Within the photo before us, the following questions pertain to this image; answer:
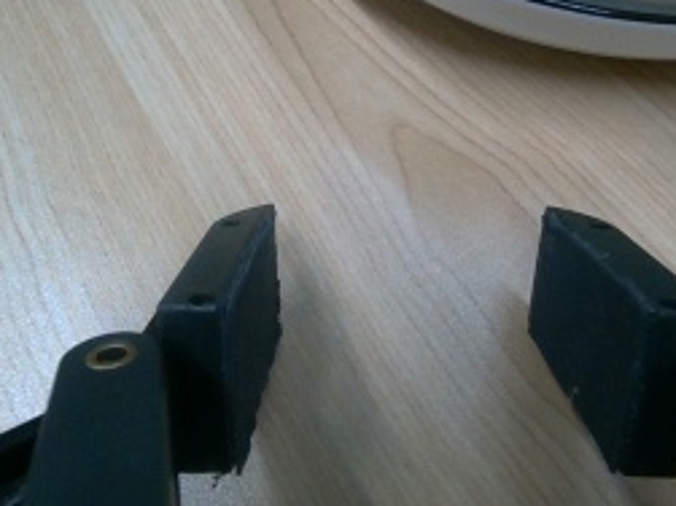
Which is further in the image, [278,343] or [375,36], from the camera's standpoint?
[375,36]

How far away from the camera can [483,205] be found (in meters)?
0.121

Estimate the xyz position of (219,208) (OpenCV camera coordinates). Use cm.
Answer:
(-2.5, -0.9, 12.2)

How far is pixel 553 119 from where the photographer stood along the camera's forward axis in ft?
0.432

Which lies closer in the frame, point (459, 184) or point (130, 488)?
point (130, 488)

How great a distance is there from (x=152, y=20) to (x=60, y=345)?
0.286ft

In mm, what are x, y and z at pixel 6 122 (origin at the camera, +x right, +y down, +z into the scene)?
(-76, -30, 134)

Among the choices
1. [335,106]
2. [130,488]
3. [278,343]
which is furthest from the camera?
[335,106]

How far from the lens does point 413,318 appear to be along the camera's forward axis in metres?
0.110

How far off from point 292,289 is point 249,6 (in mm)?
82

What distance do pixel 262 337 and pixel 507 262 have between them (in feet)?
0.180

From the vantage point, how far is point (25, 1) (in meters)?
0.153

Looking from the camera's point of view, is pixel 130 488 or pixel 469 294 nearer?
pixel 130 488

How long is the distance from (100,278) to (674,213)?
0.117 metres

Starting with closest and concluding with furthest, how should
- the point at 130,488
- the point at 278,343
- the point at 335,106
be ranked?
the point at 130,488
the point at 278,343
the point at 335,106

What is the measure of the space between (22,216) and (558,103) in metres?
0.121

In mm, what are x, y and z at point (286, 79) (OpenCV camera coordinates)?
(-12, -42, 139)

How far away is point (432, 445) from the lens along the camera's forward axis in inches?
3.92

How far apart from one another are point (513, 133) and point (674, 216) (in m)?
0.038

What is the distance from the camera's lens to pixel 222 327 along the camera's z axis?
68 mm

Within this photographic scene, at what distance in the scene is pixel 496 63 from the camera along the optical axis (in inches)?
5.51

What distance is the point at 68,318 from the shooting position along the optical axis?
4.39 inches

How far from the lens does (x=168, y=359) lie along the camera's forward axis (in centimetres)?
7.0
